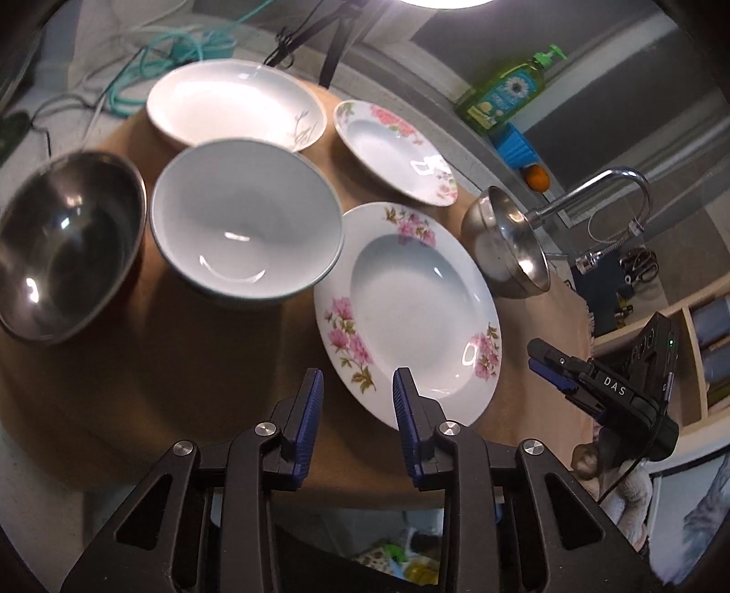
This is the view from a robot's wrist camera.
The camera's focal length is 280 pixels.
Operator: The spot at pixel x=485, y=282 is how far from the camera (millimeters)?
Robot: ~285 mm.
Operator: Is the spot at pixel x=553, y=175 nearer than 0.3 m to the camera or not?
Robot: No.
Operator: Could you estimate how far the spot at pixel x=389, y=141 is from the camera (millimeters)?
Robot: ~329 mm.
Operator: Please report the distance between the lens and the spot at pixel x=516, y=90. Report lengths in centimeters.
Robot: ~35.4 cm.
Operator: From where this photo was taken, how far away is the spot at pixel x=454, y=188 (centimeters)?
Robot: ~32.2 cm.
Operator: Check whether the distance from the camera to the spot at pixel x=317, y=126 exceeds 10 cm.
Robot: Yes.
